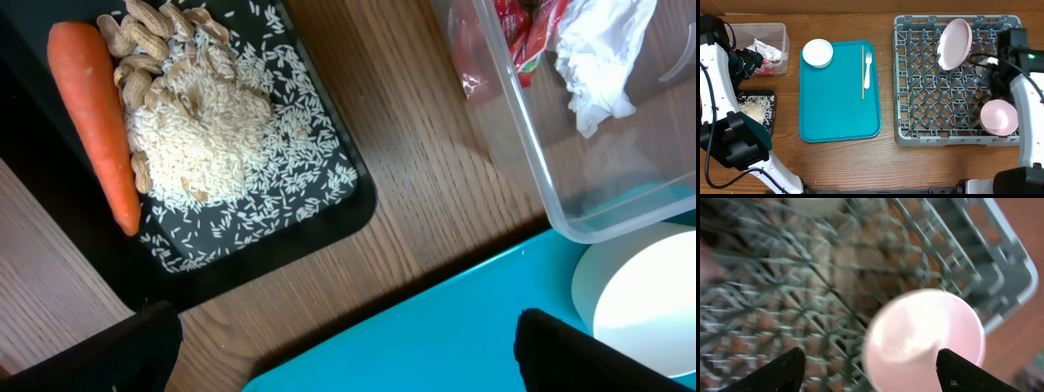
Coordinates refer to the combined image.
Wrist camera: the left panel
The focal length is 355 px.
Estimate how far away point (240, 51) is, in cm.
22.2
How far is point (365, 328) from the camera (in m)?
0.293
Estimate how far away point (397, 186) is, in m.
0.261
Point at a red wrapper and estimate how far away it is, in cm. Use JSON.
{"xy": [520, 33], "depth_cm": 20.8}
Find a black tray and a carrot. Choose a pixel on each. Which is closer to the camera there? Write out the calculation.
Black tray: at (337, 202), depth ≈ 25.9 cm
Carrot: at (95, 120), depth ≈ 21.1 cm
Comparison: 21.1 < 25.9
Answer: carrot
